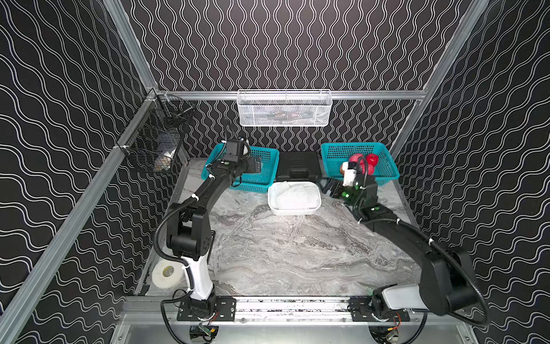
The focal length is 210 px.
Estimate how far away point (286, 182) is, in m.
1.02
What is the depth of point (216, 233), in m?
0.95
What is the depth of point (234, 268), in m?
0.85
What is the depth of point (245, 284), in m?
0.82
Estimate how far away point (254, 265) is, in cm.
86.4
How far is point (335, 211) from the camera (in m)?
1.02
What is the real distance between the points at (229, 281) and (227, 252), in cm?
11.5
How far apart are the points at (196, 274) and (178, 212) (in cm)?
19.2
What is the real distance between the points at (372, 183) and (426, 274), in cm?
27.0
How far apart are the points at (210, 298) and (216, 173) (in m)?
0.40
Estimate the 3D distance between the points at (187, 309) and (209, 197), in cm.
47.6
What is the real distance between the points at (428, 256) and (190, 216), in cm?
54.4
